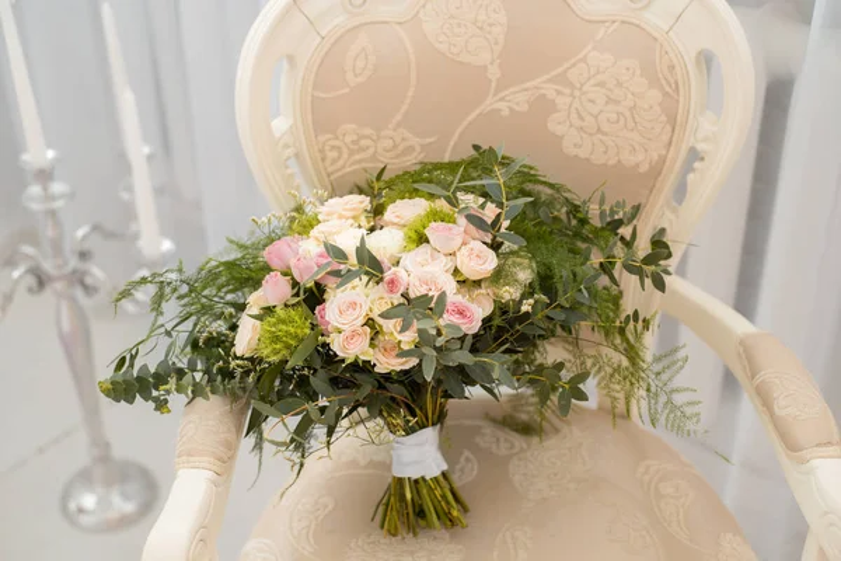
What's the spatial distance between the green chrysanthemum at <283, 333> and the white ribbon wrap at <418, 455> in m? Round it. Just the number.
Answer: 0.2
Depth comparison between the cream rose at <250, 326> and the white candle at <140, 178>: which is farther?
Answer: white candle
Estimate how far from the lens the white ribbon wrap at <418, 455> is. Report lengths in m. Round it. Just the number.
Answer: 1.2
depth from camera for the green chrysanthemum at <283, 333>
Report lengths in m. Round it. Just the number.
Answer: 1.1
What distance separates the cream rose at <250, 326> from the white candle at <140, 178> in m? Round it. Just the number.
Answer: 0.5
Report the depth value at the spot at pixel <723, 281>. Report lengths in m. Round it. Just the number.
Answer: 1.8
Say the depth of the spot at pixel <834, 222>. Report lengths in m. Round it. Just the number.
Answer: 1.7
